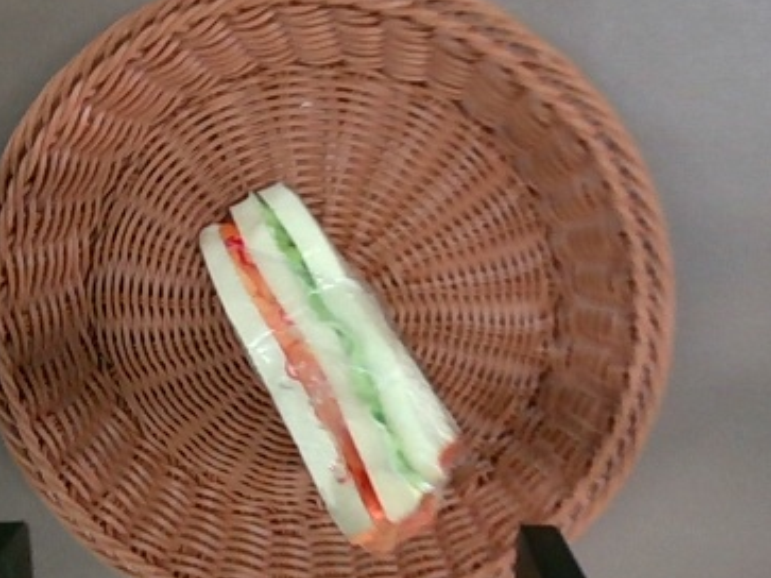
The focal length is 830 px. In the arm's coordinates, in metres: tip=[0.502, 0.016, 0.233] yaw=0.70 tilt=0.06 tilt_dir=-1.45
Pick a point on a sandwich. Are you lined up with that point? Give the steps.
Sandwich: pixel (330, 362)
Where the gripper would land: (321, 320)
Error right in the picture ≈ 0.004 m
Error up in the picture ≈ -0.014 m
Picture right, in the arm's axes = (cos(yaw), sin(yaw)) = (cos(0.70), sin(0.70)) = (0.765, 0.644)
Picture up, in the arm's axes = (-sin(yaw), cos(yaw)) = (-0.644, 0.765)
Move = error right × picture right + error up × picture up = 0.004 × (0.765, 0.644) + (-0.014) × (-0.644, 0.765) = (0.012, -0.008) m
Goal = tip + move = (0.502, 0.016) + (0.012, -0.008) = (0.514, 0.008) m
Distance to move = √(0.012² + (-0.008)²) = 0.014 m
Lined up (within 0.02 m)? 0.014 < 0.02, so yes
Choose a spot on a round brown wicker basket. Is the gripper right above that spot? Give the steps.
Round brown wicker basket: pixel (83, 281)
Where the gripper would land: (321, 320)
Error right in the picture ≈ -0.114 m
Error up in the picture ≈ -0.001 m
Picture right, in the arm's axes = (cos(yaw), sin(yaw)) = (cos(0.70), sin(0.70)) = (0.765, 0.644)
Picture up, in the arm's axes = (-sin(yaw), cos(yaw)) = (-0.644, 0.765)
Move = error right × picture right + error up × picture up = -0.114 × (0.765, 0.644) + (-0.001) × (-0.644, 0.765) = (-0.087, -0.074) m
Goal = tip + move = (0.502, 0.016) + (-0.087, -0.074) = (0.415, -0.058) m
Distance to move = √((-0.087)² + (-0.074)²) = 0.114 m
Lined up (within 0.02 m)? 0.114 ≥ 0.02, so no
